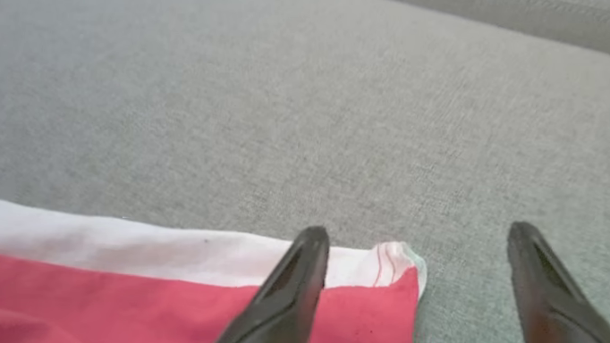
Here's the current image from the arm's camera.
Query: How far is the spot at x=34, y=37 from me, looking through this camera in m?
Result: 0.320 m.
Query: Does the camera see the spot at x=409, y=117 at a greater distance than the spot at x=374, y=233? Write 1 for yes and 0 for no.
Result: 1
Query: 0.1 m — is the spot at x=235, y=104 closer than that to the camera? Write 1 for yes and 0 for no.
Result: 0
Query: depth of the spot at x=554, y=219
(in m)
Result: 0.157 m.
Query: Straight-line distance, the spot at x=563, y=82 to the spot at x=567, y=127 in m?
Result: 0.043 m.
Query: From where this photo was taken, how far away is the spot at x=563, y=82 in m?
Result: 0.223 m.
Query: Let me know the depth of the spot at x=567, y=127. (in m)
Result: 0.194 m.
